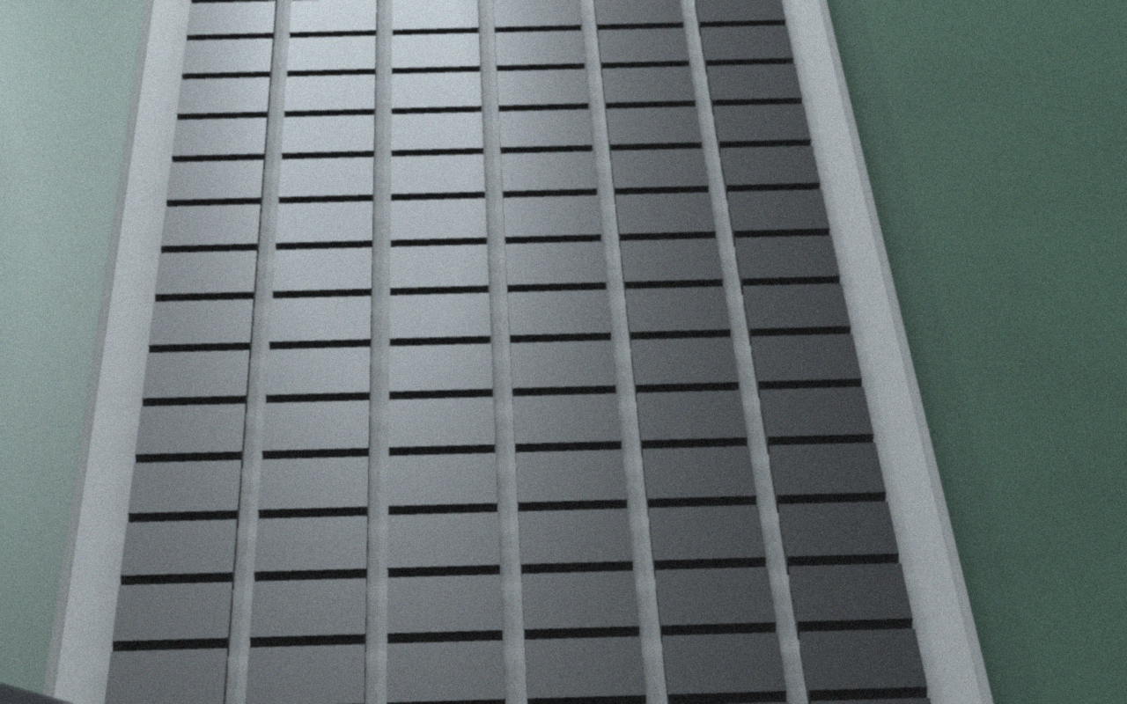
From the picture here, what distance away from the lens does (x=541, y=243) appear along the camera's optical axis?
0.728m

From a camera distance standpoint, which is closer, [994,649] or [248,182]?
[994,649]

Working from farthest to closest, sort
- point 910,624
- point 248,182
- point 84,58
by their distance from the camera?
point 84,58
point 248,182
point 910,624

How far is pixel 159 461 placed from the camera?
2.170ft

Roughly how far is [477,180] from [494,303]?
0.043 m

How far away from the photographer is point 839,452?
658 mm

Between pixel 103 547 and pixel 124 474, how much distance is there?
0.023 m

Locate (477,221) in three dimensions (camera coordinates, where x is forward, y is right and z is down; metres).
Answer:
(0.736, -0.014, -0.022)

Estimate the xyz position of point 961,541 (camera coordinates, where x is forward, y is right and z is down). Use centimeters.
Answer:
(66.8, 6.0, 2.9)

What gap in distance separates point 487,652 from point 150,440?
8.4 cm

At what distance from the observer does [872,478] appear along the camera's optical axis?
650 millimetres

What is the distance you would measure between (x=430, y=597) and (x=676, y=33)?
217 millimetres

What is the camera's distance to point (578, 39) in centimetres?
81.0

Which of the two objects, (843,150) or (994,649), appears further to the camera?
(843,150)

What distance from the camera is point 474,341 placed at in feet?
2.285

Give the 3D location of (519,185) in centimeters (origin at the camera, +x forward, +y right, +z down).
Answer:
(75.0, -0.8, -2.8)

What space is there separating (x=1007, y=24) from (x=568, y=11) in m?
0.094

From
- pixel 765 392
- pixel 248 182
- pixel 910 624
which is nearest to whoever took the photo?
pixel 910 624

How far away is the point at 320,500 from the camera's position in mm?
646

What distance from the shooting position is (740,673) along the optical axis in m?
0.599

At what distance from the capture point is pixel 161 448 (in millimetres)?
662

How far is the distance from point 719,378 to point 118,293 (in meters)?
0.105

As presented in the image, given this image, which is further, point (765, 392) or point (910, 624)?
point (765, 392)
